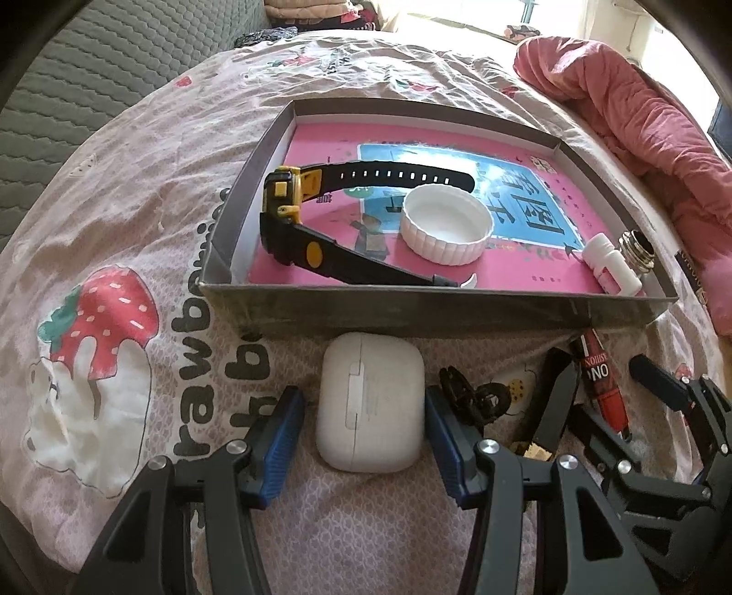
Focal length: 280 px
estimated depth of the point at <273, 334>	12 centimetres
the point at <468, 305> distance from viewpoint	10 centimetres
the point at <464, 111> observed depth	21 centimetres
distance camera to the point at <403, 182>	16 centimetres
farthest of the point at <477, 148> and the point at <305, 305>	the point at <477, 148>
the point at <330, 103> depth value	21 centimetres
distance the point at <468, 305> to the point at <273, 334>	8 centimetres
